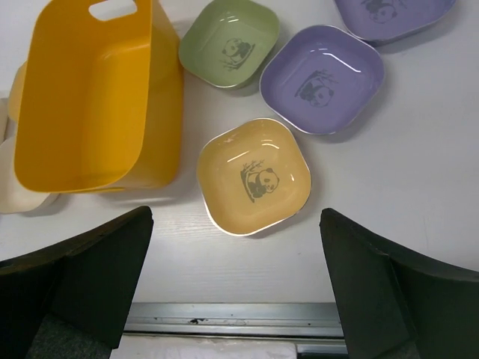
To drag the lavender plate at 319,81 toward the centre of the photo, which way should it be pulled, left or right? left
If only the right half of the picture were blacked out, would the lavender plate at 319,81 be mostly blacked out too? yes
